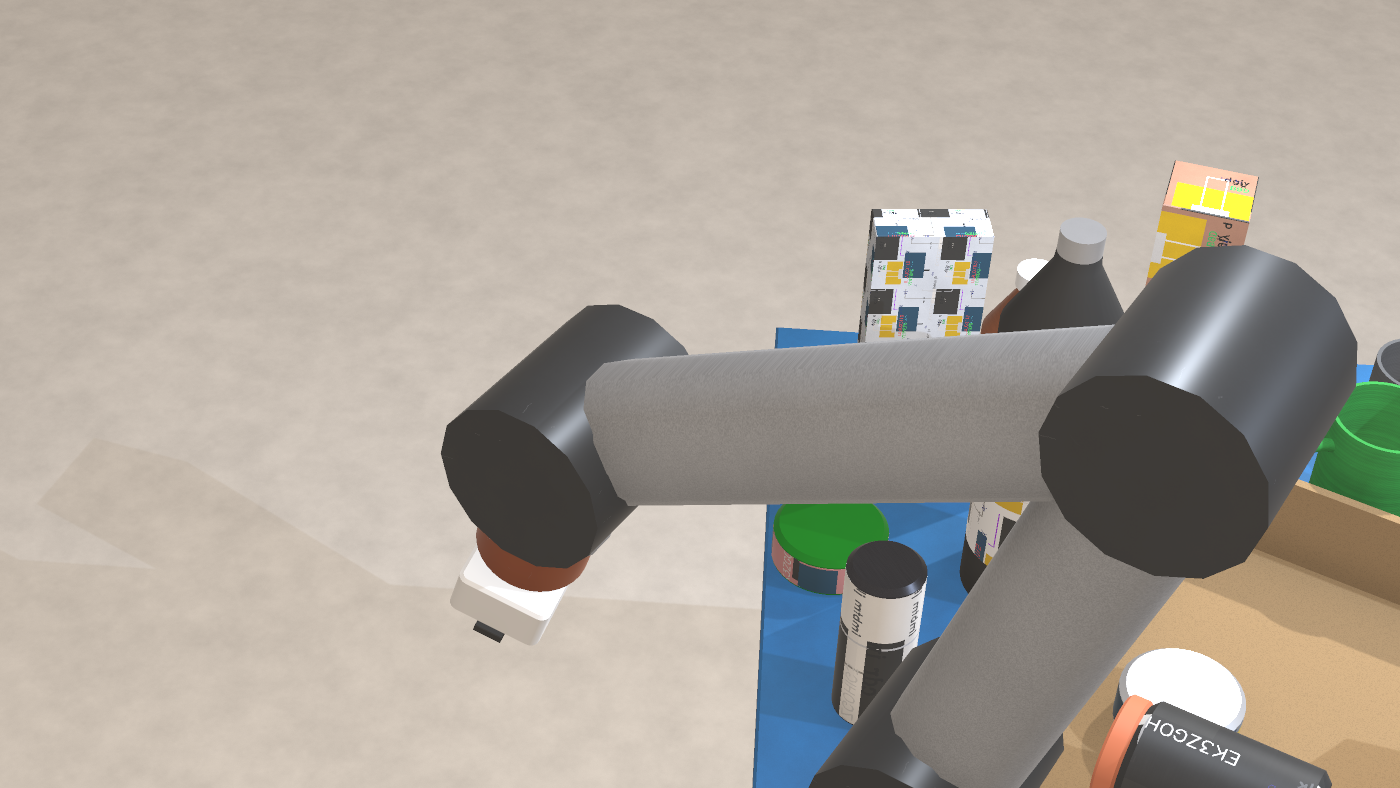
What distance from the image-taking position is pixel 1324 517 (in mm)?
1496

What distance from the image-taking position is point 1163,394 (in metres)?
0.841

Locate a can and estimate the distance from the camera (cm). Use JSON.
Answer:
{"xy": [822, 542], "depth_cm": 148.8}

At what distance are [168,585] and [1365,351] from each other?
5.997ft

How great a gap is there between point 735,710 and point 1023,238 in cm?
115.8

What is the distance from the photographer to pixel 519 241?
3.339 meters

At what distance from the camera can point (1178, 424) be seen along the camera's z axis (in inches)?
33.27

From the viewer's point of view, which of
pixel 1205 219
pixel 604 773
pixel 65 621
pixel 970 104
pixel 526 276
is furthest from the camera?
pixel 970 104

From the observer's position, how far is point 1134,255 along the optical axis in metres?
3.369

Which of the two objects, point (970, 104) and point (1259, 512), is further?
point (970, 104)

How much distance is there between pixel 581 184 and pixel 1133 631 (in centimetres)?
257.3

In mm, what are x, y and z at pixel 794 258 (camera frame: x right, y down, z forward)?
(153, -220, 3329)

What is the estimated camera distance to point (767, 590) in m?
1.497

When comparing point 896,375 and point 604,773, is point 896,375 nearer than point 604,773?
Yes

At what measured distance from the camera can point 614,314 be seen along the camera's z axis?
1147 millimetres

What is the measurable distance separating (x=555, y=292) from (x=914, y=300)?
168.1 centimetres

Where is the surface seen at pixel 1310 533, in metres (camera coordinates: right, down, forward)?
(0.449, 0.103, 1.511)

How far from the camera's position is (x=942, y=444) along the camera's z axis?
37.31 inches
